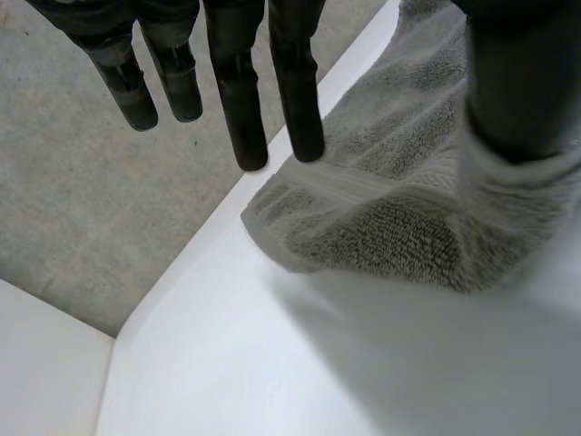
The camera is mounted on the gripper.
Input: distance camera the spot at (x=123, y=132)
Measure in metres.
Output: 0.573
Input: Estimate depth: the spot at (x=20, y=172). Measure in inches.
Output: 21.1
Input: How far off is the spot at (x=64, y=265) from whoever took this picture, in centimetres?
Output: 58.2
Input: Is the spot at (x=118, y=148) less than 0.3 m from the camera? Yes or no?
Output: No
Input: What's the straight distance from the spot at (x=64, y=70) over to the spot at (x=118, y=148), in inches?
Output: 5.2
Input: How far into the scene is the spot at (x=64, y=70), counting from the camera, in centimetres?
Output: 53.0
